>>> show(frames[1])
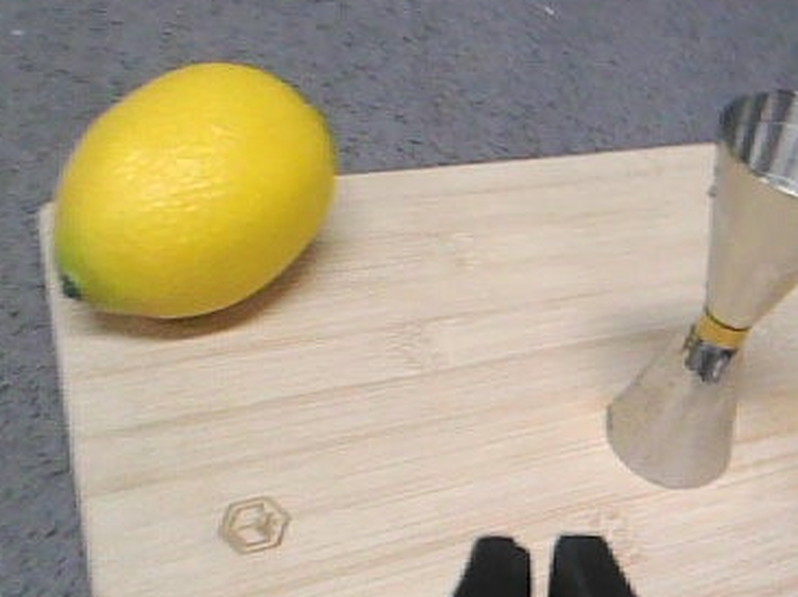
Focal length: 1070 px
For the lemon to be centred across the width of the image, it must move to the right.
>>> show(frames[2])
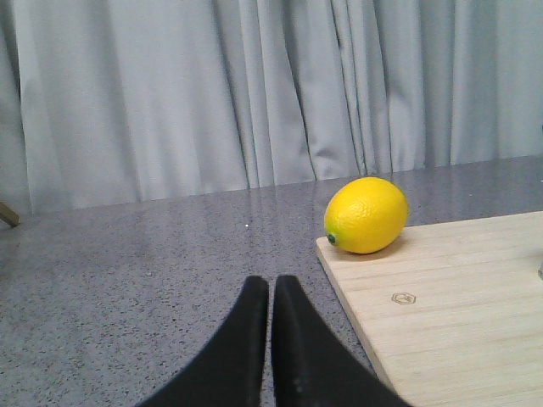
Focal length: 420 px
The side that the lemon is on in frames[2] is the right.
